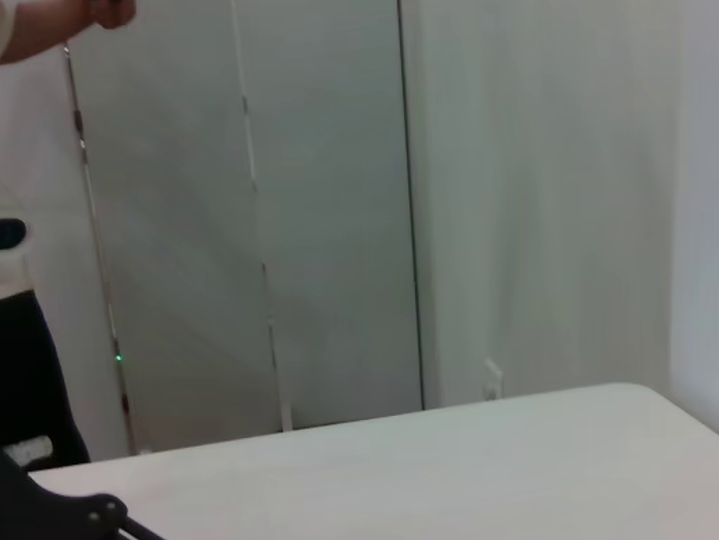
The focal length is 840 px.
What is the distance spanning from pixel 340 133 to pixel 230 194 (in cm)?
27.1

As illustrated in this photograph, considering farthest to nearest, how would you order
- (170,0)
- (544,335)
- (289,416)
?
(289,416) → (170,0) → (544,335)

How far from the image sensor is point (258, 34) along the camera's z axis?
1673 mm

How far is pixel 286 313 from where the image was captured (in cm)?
191.0

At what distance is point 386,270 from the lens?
6.129 feet

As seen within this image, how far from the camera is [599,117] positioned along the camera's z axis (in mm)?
835

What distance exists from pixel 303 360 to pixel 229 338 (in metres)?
0.176

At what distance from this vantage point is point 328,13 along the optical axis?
1657mm

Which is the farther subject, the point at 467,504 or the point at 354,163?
the point at 354,163

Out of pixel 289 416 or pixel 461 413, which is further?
pixel 289 416

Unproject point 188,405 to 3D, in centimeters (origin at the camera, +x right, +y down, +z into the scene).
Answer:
(-40.0, 31.8, 201.8)

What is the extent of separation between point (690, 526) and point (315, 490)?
258mm

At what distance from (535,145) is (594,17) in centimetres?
22.0

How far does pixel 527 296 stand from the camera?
112.0 cm

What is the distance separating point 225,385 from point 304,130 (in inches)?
25.47

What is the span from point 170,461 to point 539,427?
0.298 m

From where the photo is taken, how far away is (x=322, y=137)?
1743 mm

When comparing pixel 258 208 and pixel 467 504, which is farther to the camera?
pixel 258 208

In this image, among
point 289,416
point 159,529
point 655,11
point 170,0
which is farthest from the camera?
point 289,416

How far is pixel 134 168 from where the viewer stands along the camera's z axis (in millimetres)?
1789

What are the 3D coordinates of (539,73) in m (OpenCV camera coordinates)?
(0.210, -0.229, 0.972)

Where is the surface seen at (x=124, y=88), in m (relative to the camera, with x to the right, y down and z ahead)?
(-0.468, -0.363, 1.722)

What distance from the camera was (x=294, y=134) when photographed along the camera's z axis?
173.9 cm
